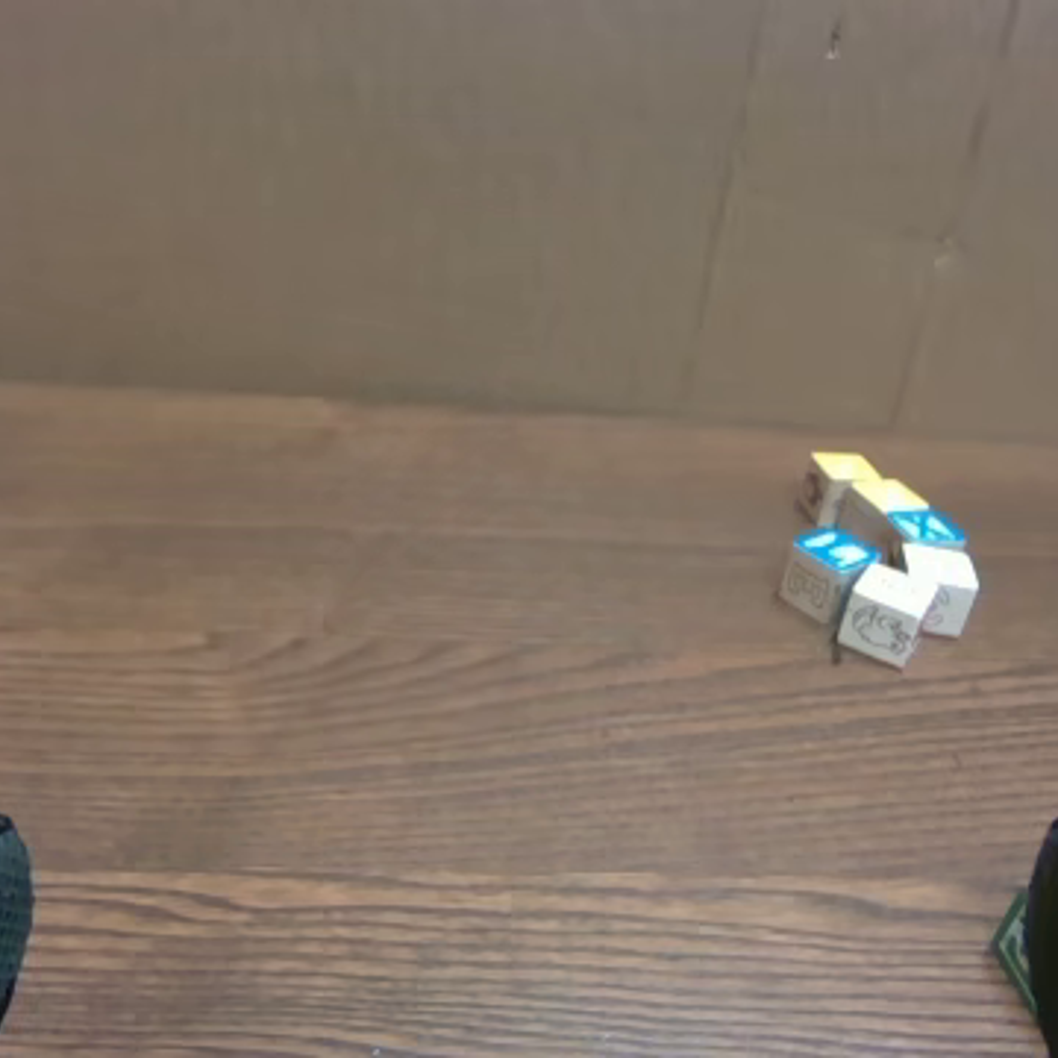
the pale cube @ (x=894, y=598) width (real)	28 mm.
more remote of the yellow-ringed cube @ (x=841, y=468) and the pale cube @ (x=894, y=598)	The yellow-ringed cube.
